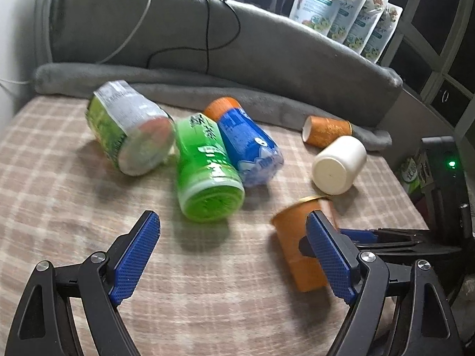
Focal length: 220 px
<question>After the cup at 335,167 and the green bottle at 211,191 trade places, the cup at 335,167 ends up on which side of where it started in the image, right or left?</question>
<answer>Left.</answer>
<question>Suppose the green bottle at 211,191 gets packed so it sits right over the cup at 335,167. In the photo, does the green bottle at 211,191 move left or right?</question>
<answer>Right.</answer>
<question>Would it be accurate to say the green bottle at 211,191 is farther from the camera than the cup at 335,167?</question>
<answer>No.</answer>
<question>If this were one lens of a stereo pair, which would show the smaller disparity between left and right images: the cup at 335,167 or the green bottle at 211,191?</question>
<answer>The cup.</answer>
